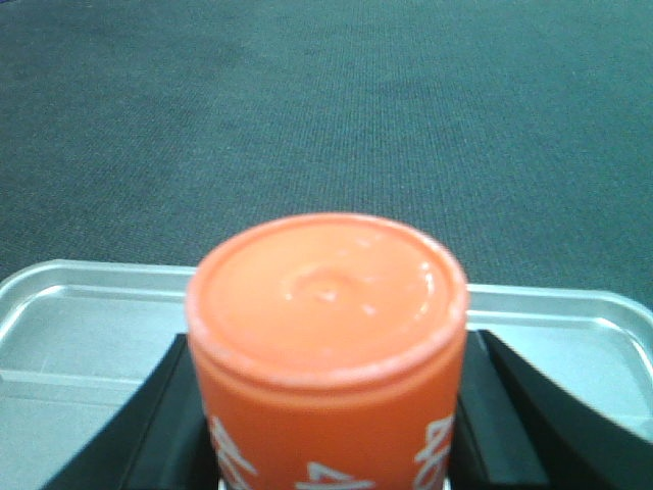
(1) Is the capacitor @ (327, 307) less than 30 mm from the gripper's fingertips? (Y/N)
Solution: N
